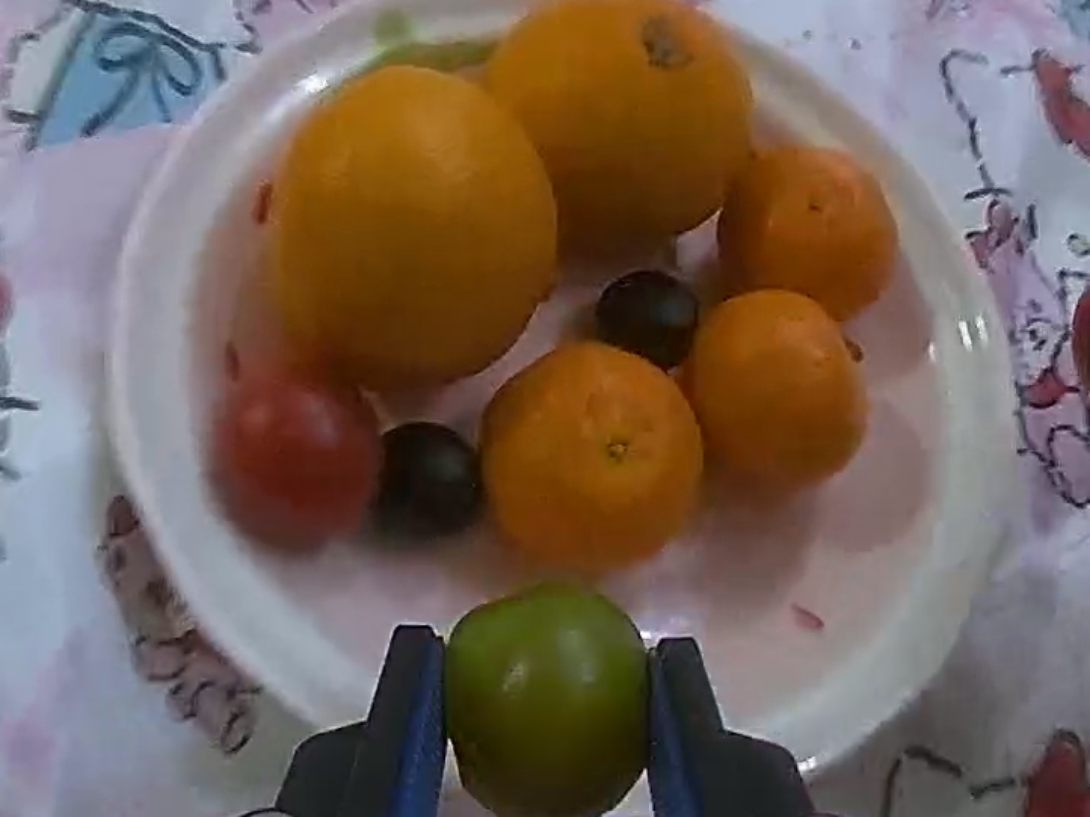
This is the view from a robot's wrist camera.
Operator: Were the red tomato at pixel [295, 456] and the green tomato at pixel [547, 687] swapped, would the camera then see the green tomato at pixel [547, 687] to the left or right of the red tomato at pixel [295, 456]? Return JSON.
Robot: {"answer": "left"}
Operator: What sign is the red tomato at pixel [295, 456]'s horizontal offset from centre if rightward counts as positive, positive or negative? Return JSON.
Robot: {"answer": "negative"}
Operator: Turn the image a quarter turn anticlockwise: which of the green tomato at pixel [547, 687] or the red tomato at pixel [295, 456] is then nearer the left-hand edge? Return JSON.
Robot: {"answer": "the red tomato"}
